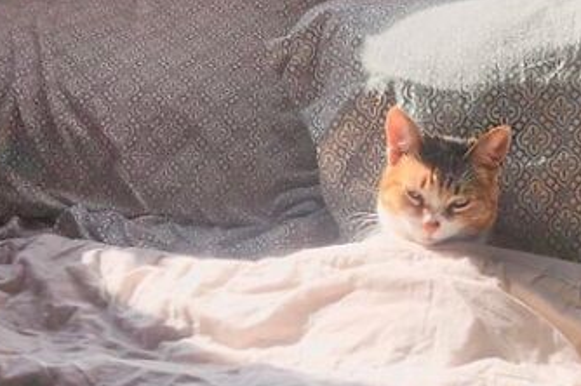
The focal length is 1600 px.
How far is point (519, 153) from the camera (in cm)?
127.0
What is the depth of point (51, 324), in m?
1.169
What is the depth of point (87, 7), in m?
1.502
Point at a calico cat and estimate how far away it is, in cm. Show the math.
Pixel: (439, 181)
Opposite edges: (378, 185), (498, 179)
Apparent size = sqrt((498 - 378)^2 + (185 - 179)^2) = 120 px
Physical size: about 9.5 cm
Distance from the camera = focal length * physical size / apparent size = 1600 * 9.5 / 120 = 126.7 cm
